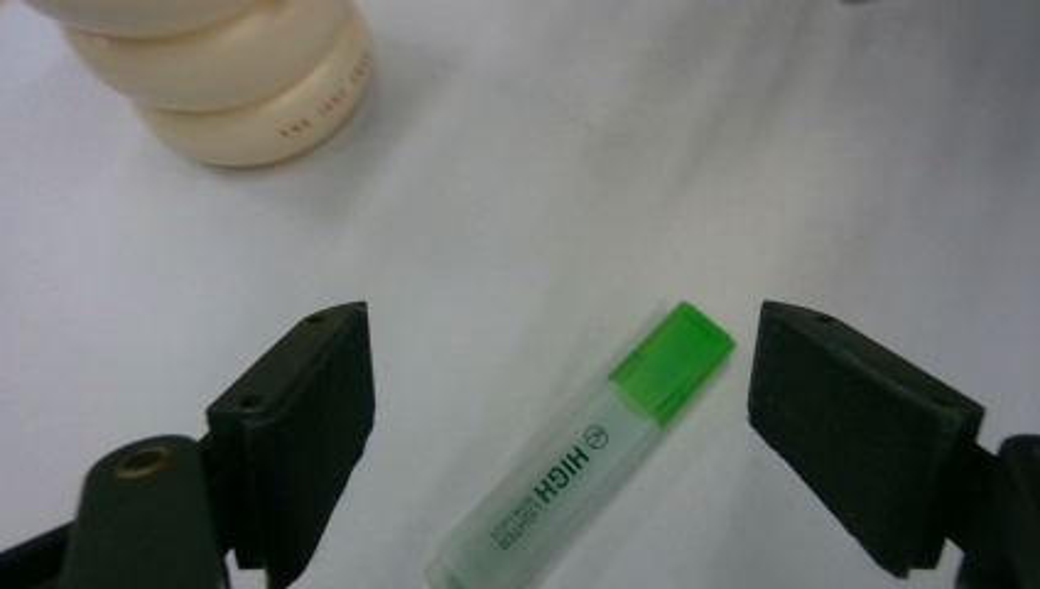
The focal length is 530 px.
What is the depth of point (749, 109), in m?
0.232
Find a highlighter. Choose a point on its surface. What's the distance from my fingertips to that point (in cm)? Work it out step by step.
Where the fingertips would meet: pixel (565, 330), depth ~ 11.4 cm
Highlighter: pixel (577, 472), depth ~ 16.7 cm
Forward = object depth - fingertip depth = 16.7 - 11.4 = 5.3 cm
Right of the fingertips ~ 0.9 cm
Down from the fingertips ~ 4.8 cm
Total distance = sqrt(forward**2 + right**2 + down**2) = sqrt(5.3**2 + 0.9**2 + 4.8**2) = 7.2 cm
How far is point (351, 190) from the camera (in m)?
0.224
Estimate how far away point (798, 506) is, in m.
0.167
